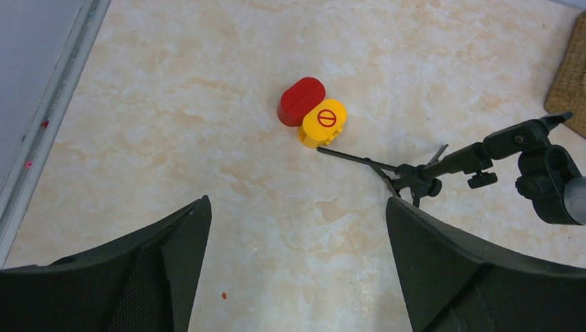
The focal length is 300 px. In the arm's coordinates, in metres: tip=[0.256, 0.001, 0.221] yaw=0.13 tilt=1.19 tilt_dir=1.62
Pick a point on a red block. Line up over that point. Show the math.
Red block: pixel (304, 96)
Going straight down, the gripper lands at: (263, 236)
Offset right in the picture ≈ 0.041 m
Offset up in the picture ≈ 0.165 m
Picture right, in the arm's axes = (cos(yaw), sin(yaw)) = (cos(0.13), sin(0.13)) = (0.992, 0.130)
Picture up, in the arm's axes = (-sin(yaw), cos(yaw)) = (-0.130, 0.992)
Move = offset right × picture right + offset up × picture up = 0.041 × (0.992, 0.130) + 0.165 × (-0.130, 0.992) = (0.019, 0.169) m
Goal = tip + move = (0.256, 0.001) + (0.019, 0.169) = (0.275, 0.170) m
Distance to move = √(0.019² + 0.169²) = 0.170 m
Already lined up (within 0.02 m)? 0.170 ≥ 0.02, so no
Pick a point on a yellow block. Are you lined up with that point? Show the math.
Yellow block: pixel (320, 128)
Going straight down, the gripper lands at: (263, 236)
Offset right in the picture ≈ 0.061 m
Offset up in the picture ≈ 0.126 m
Picture right, in the arm's axes = (cos(yaw), sin(yaw)) = (cos(0.13), sin(0.13)) = (0.992, 0.130)
Picture up, in the arm's axes = (-sin(yaw), cos(yaw)) = (-0.130, 0.992)
Move = offset right × picture right + offset up × picture up = 0.061 × (0.992, 0.130) + 0.126 × (-0.130, 0.992) = (0.044, 0.133) m
Goal = tip + move = (0.256, 0.001) + (0.044, 0.133) = (0.300, 0.134) m
Distance to move = √(0.044² + 0.133²) = 0.140 m
Lined up (within 0.02 m)? 0.140 ≥ 0.02, so no
